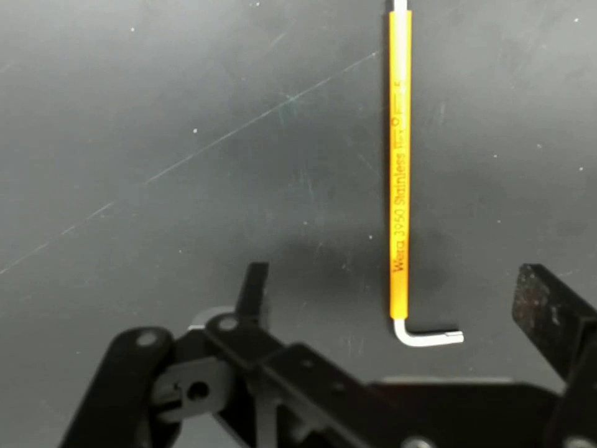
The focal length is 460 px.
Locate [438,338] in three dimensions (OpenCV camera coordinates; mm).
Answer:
(68, 56, 219)

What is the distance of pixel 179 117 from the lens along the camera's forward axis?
0.189 metres

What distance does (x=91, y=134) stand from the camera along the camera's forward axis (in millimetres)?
191

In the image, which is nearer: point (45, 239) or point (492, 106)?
point (492, 106)

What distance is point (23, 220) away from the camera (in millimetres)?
205

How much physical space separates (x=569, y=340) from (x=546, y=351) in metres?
0.014

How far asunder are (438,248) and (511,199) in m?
0.038

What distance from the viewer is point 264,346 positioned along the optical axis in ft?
0.344

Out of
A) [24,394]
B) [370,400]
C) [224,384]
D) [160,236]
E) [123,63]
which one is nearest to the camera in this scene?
[370,400]

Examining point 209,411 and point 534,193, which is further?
point 534,193

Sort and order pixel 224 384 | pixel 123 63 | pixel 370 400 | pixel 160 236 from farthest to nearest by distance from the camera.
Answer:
pixel 160 236, pixel 123 63, pixel 224 384, pixel 370 400

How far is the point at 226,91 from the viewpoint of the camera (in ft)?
0.606

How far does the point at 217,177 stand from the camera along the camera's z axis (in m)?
0.197

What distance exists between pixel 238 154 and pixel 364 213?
0.060 m

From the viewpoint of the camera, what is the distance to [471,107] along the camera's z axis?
0.185 metres

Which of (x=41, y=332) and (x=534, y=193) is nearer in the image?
(x=534, y=193)

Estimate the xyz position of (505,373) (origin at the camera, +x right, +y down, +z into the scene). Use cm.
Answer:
(10.5, 7.6, 22.9)

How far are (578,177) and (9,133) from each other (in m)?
0.241

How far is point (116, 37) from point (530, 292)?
0.177m

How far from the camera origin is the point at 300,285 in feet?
0.701

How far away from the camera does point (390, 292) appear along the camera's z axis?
0.701 ft

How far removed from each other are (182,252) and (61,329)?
0.074 metres

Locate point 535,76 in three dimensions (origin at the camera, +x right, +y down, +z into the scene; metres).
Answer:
(0.095, -0.059, 0.180)
